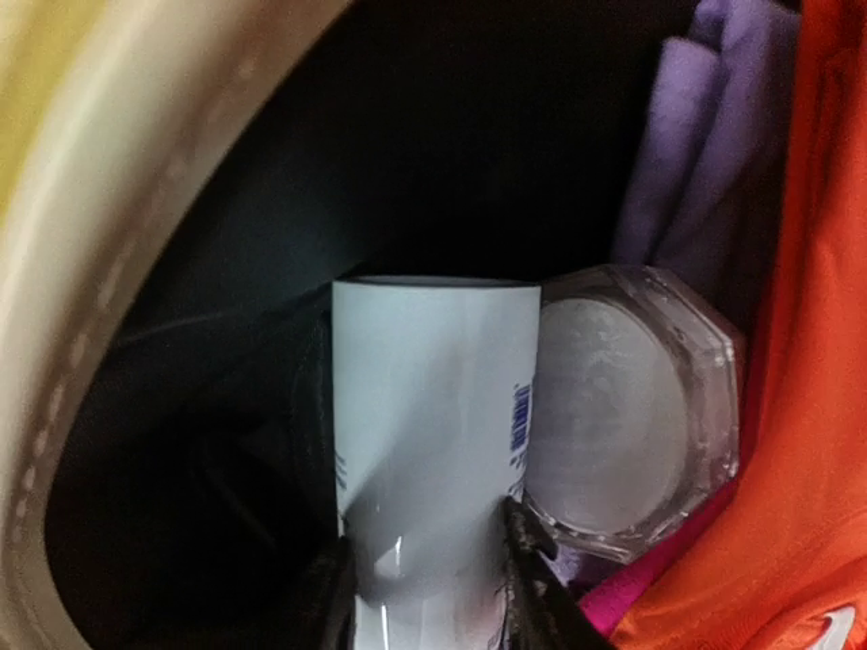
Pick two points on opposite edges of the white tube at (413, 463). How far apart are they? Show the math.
Physical size ≈ 3.7 cm
Opposite edges: (335, 463), (523, 463)
Size in pixels = 523 - 335 = 188 px
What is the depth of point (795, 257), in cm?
7.2
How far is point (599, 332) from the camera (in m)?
0.090
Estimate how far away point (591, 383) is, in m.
0.091
